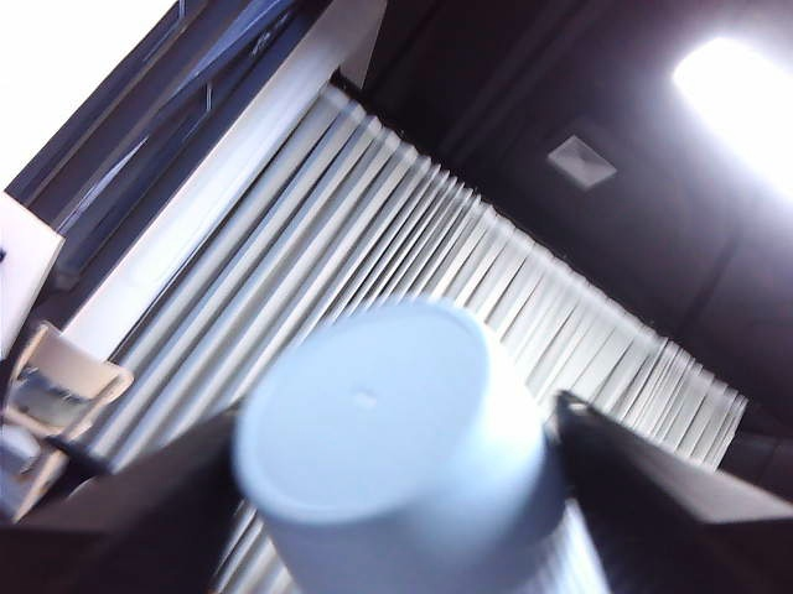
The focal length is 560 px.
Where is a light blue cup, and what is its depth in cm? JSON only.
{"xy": [398, 467], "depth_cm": 9.3}
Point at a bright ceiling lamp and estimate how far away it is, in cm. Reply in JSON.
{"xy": [741, 93], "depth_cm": 150.3}
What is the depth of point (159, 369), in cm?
261.1
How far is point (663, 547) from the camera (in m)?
0.089
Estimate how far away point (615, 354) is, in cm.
313.5
